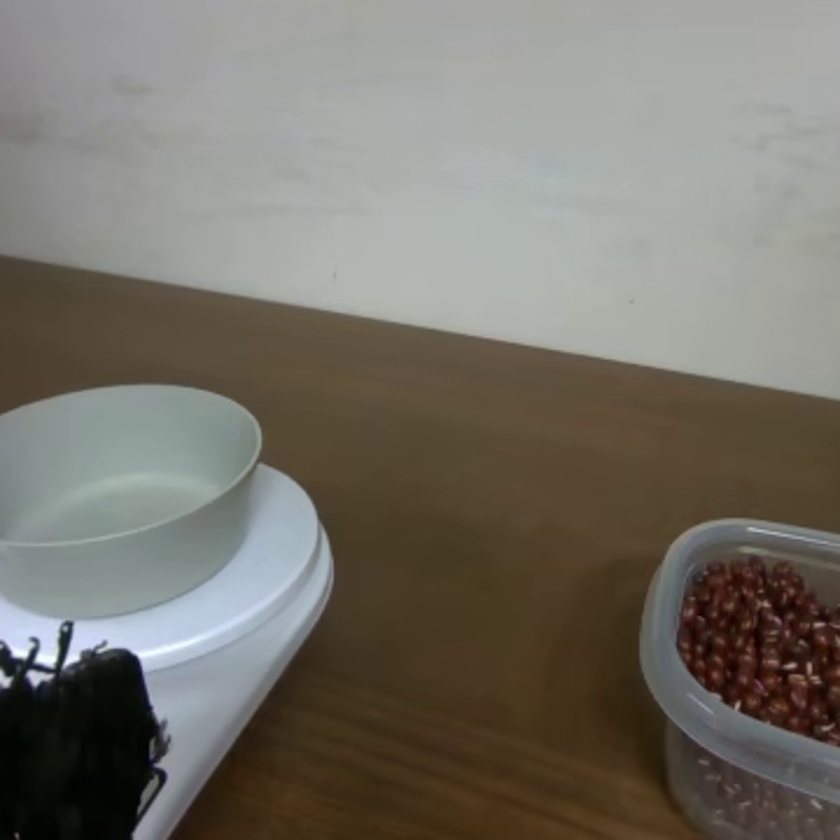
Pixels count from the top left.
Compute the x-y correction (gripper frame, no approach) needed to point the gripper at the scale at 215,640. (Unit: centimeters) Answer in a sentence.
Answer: The alignment correction needed for the scale at 215,640 in the end effector's frame is 11.9 cm to the left and 12.6 cm down.
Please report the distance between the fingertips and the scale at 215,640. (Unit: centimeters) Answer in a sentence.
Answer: Distance from the claw tips to the scale at 215,640 is estimated at 23.2 cm.
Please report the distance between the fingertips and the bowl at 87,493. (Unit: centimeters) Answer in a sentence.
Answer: Distance from the claw tips to the bowl at 87,493 is estimated at 32.4 cm.
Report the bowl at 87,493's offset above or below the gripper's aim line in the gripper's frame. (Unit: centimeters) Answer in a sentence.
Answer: The gripper's vertical error to the bowl at 87,493, expressed in its own frame, is 10.5 cm down.
